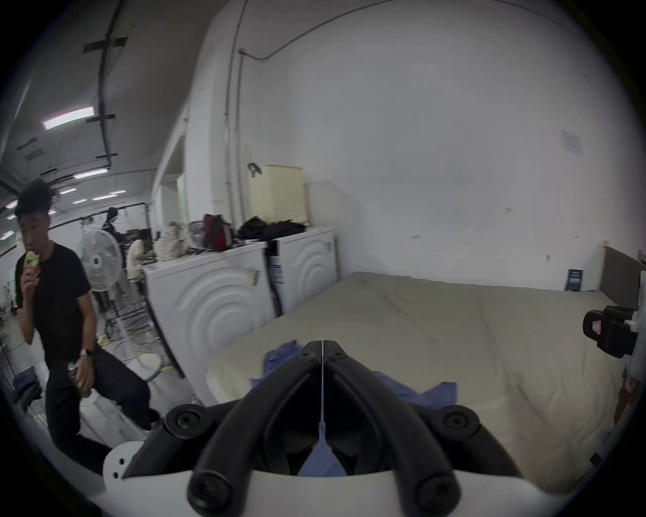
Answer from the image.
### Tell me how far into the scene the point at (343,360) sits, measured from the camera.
0.09 meters

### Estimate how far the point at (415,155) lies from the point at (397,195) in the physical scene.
0.31 meters

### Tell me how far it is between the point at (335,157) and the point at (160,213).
4.10 meters

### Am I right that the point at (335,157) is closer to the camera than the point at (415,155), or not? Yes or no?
No

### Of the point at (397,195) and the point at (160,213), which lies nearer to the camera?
The point at (397,195)

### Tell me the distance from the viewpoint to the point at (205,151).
1.40 meters

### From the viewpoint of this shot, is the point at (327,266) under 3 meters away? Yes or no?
Yes

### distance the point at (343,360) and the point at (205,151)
2.03 meters

